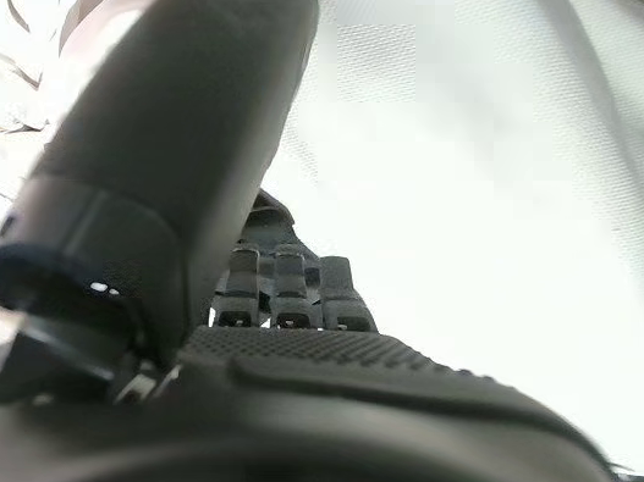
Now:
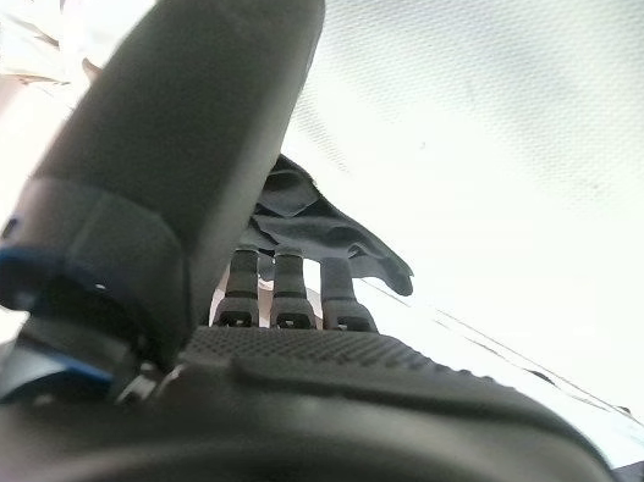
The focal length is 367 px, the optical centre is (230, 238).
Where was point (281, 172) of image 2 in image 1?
[262, 209]
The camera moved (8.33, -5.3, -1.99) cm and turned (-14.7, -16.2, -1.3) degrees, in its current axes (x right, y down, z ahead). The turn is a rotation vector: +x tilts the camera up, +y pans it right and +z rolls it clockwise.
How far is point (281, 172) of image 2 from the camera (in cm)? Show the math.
In image 1: (262, 209)
Lens distortion: small
With the camera's turn undone = (262, 209) rotated by (14.7, 16.2, 1.3) degrees = (380, 106)
Parallax in x = 380 - 281 = 99 px
Pixels from centre = 380 - 230 = 150 px
Depth = (focal length * move right - pixels from centre * move ahead) / parallax = (367 * 8.33 - 150 * (-1.99)) / 99 = (3057.11 - (-298.5)) / 99 = 3355.61 / 99 = 33.9 cm
